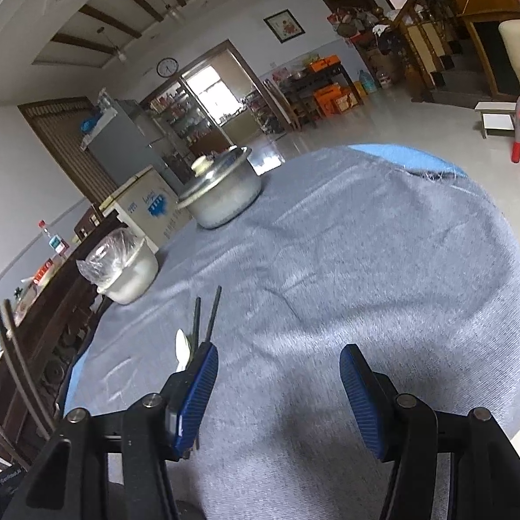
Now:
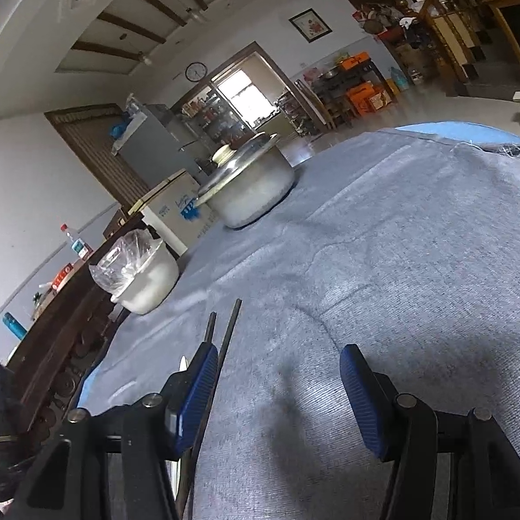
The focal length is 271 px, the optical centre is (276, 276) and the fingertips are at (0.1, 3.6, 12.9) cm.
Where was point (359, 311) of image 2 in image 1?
[308, 290]
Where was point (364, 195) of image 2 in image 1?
[317, 207]
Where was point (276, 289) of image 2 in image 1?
[249, 277]
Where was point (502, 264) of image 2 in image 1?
[404, 259]
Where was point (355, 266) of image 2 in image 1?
[306, 261]
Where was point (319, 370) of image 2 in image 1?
[283, 326]
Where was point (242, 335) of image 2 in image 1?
[224, 312]
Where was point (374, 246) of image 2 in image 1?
[320, 246]
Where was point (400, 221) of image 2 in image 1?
[341, 229]
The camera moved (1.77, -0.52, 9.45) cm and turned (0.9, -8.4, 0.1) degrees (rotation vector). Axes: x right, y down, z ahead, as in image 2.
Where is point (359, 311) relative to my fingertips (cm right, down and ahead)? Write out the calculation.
Match in image 1: (308, 290)
Lens distortion: too large to triangulate
Depth ~ 18.0 cm
Right of the camera ~ 5.8 cm
Down from the camera ~ 2.4 cm
Offset = (right, down, depth) - fingertips = (5.8, 2.4, 18.0) - (0.1, 3.6, 12.9) = (5.7, -1.2, 5.1) cm
Is that point where the fingertips would close? no
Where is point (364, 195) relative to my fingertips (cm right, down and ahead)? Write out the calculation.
Match in image 1: (317, 207)
Lens distortion: too large to triangulate
Depth ~ 29.2 cm
Right of the camera ~ 10.3 cm
Down from the camera ~ -9.4 cm
Offset = (right, down, depth) - fingertips = (10.3, -9.4, 29.2) - (0.1, 3.6, 12.9) = (10.2, -13.0, 16.3) cm
Is that point where the fingertips would close? no
